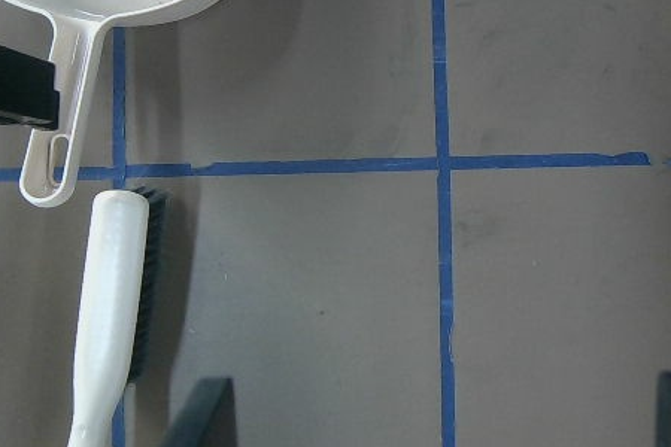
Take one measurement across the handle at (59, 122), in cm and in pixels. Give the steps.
True size ≈ 12.5 cm
Edges: (42, 205), (80, 21)
Apparent size = √((80 - 42)² + (205 - 21)²) = 188 px
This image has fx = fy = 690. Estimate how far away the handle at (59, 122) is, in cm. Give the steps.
Distance from the camera = focal length · true size / apparent size = 690 · 12.5 / 188 = 45.9 cm
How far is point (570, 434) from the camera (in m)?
0.505
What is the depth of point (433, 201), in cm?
51.5
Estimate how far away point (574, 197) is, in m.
0.513
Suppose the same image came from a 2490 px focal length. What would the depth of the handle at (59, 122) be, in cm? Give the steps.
Distance from the camera = focal length · true size / apparent size = 2490 · 12.5 / 188 = 165.6 cm
